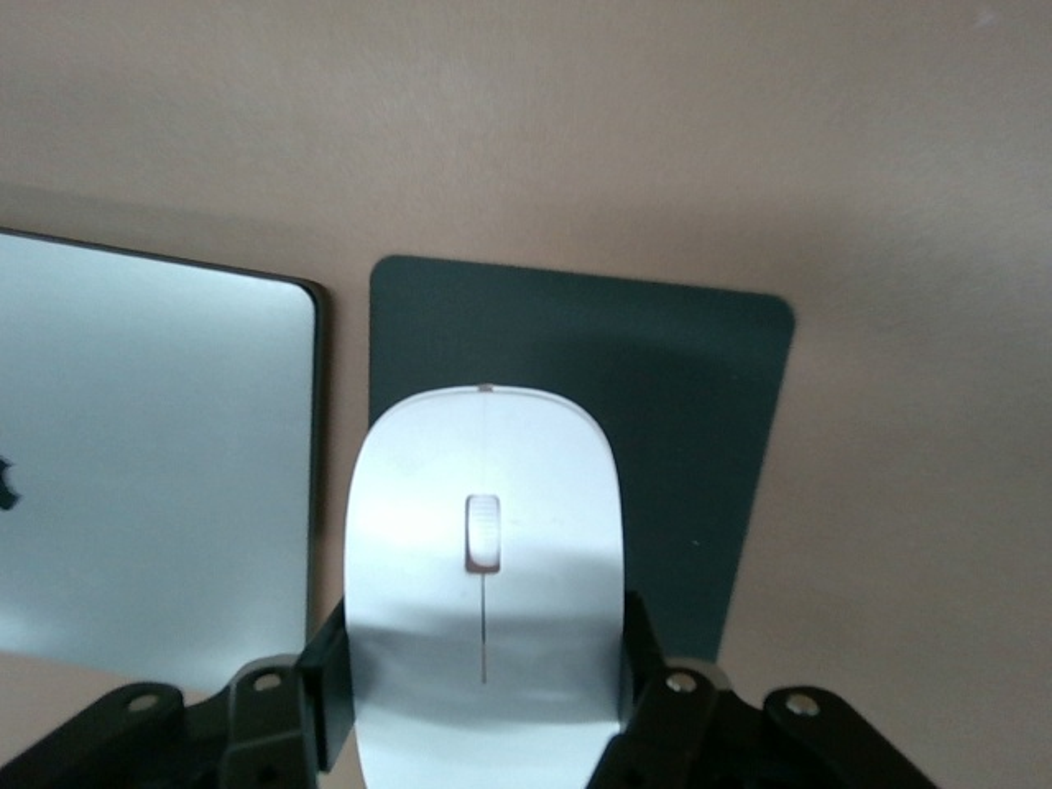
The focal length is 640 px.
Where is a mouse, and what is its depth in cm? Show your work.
Pixel: (484, 549)
Edges: (346, 586), (623, 586)
Apparent size = 623 - 346 = 277 px
Physical size: about 5.6 cm
Distance from the camera = focal length * physical size / apparent size = 640 * 5.6 / 277 = 12.9 cm
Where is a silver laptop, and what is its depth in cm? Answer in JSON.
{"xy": [158, 378], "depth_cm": 25.9}
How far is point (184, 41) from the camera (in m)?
0.23
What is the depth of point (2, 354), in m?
0.26
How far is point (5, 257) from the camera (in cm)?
24.9
